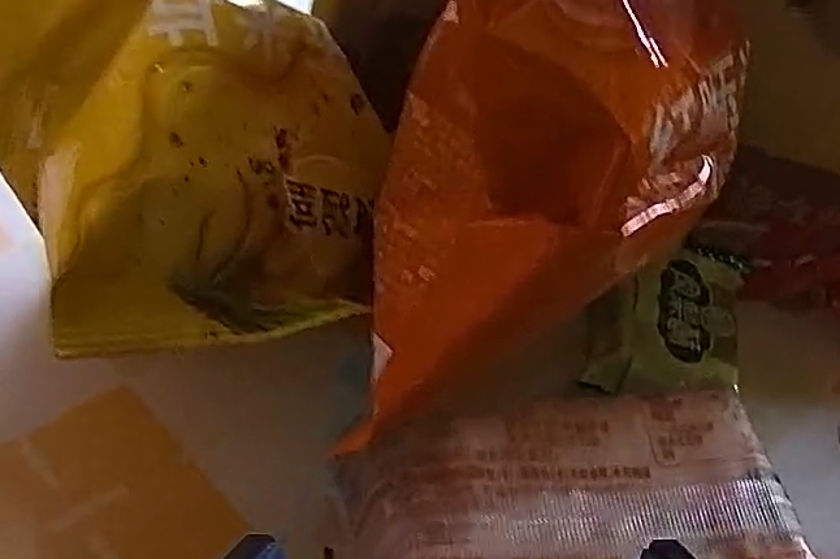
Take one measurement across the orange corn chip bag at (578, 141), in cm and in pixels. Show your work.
Real size ≈ 6.6 cm
Edge pixels: (400, 113), (729, 165)
Apparent size = √((729 - 400)² + (165 - 113)²) = 333 px
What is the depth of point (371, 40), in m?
0.261
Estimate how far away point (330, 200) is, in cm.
19.6
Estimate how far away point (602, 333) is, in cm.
25.3
